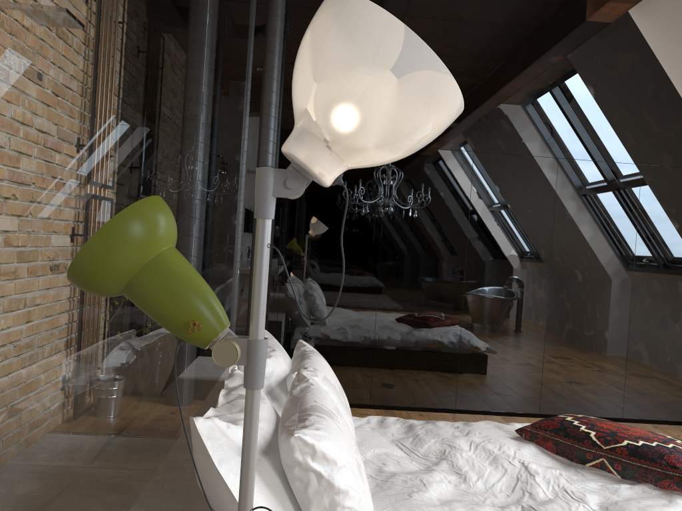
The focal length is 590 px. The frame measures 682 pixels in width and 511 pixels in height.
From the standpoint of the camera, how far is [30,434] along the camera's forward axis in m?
0.94

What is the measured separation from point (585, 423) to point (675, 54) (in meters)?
3.21

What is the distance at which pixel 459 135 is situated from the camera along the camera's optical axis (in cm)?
450

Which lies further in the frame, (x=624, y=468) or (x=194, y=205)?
(x=624, y=468)

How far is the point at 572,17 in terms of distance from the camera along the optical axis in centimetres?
452

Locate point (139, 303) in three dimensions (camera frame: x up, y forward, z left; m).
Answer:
(-0.07, 0.85, 0.29)

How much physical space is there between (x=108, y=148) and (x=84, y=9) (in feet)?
0.89

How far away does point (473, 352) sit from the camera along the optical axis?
4.54m

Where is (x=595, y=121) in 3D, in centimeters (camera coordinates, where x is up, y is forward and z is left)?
(103, 455, -196)

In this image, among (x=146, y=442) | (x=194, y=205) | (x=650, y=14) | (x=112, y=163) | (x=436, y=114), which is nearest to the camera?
(x=436, y=114)

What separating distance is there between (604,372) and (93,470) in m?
4.25

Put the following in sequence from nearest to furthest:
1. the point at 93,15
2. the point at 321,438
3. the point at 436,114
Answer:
the point at 436,114, the point at 93,15, the point at 321,438

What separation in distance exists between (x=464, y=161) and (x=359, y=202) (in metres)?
0.87

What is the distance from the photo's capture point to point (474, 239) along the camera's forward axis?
4.53 metres

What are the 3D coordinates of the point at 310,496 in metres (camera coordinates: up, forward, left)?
(-0.57, 1.41, 0.07)

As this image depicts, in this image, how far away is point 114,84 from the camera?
1220mm

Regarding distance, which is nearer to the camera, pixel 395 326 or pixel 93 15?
pixel 93 15

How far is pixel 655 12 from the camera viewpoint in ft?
14.1

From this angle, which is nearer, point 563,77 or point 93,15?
point 93,15

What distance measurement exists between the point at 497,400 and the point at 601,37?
2.90 m

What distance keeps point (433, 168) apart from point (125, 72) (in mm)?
3431

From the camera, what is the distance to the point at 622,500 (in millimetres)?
2110

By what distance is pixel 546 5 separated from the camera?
14.8 feet
